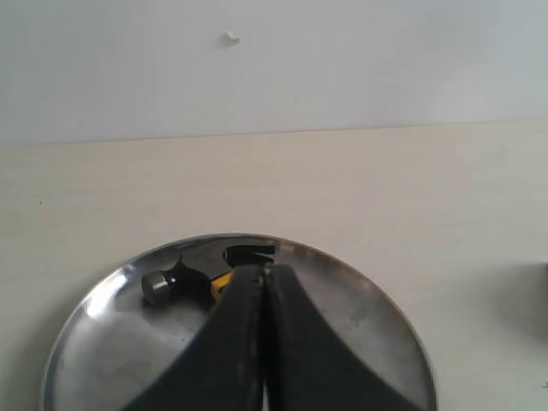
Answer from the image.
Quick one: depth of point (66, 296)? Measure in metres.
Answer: Looks like 0.419 metres.
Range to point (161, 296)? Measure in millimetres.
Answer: Around 413 millimetres.
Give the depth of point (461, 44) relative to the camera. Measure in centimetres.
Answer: Close to 66.6 centimetres.
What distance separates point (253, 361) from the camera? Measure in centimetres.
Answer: Estimated at 8.1 centimetres.
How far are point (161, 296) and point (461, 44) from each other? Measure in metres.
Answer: The distance is about 0.497 metres.
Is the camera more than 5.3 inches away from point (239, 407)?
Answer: nope
